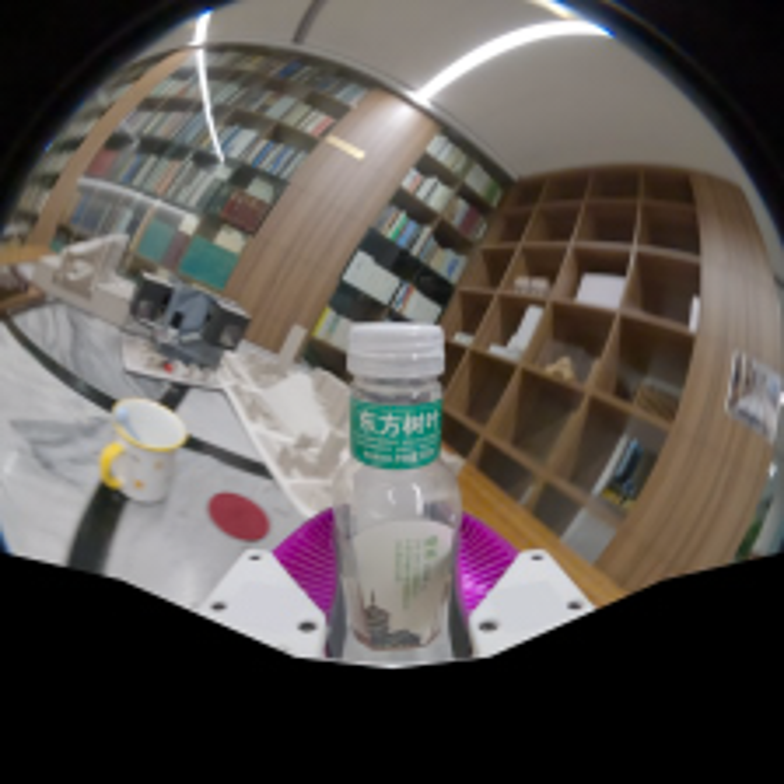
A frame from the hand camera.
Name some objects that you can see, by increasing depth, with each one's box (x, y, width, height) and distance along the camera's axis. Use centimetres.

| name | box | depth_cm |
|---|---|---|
| red round coaster | [210, 494, 60, 48] | 33.8 |
| gray mechanical device | [130, 273, 118, 95] | 59.5 |
| book | [574, 273, 52, 35] | 158.3 |
| book | [161, 231, 31, 39] | 162.6 |
| book | [178, 234, 60, 56] | 177.4 |
| book | [220, 189, 50, 45] | 177.5 |
| book | [508, 304, 34, 50] | 180.7 |
| book | [214, 228, 31, 24] | 193.1 |
| book | [343, 252, 56, 52] | 229.9 |

